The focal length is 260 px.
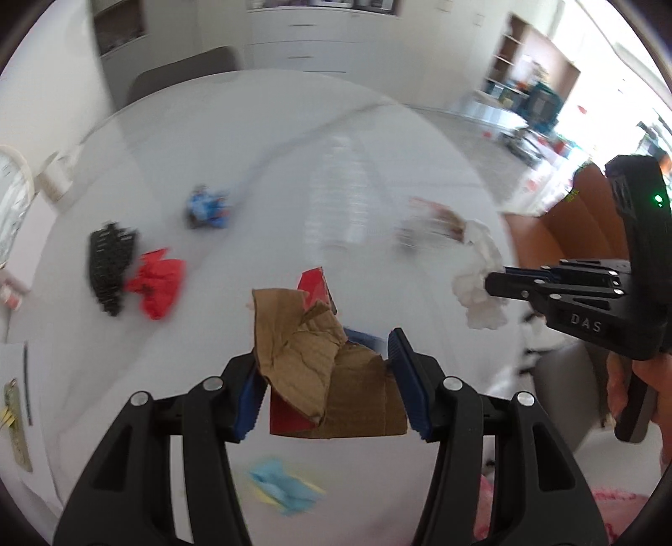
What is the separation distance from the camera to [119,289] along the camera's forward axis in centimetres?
24.0

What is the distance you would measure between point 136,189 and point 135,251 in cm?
15.1

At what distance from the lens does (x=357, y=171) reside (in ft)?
1.30

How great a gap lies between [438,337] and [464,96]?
2951 millimetres

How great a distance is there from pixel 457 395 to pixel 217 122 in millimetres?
608

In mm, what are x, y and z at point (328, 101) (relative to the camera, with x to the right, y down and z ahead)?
(-9, -422, 528)

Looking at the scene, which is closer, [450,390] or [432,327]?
[450,390]

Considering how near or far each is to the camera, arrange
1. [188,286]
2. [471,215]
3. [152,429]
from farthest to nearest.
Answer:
[471,215] → [188,286] → [152,429]

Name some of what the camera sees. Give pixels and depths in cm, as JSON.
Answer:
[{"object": "round white table", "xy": [336, 159], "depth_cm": 40.7}]

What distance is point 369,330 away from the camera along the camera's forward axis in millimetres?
273

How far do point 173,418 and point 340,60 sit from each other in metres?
2.39

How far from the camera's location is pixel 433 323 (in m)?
0.28

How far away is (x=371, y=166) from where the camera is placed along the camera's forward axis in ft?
1.34

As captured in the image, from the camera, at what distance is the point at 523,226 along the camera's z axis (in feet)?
2.78

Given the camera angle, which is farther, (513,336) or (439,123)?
(439,123)

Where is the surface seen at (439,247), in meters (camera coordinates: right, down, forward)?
(0.150, -0.038, 0.338)

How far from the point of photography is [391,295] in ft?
0.97

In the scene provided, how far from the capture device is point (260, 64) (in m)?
1.49
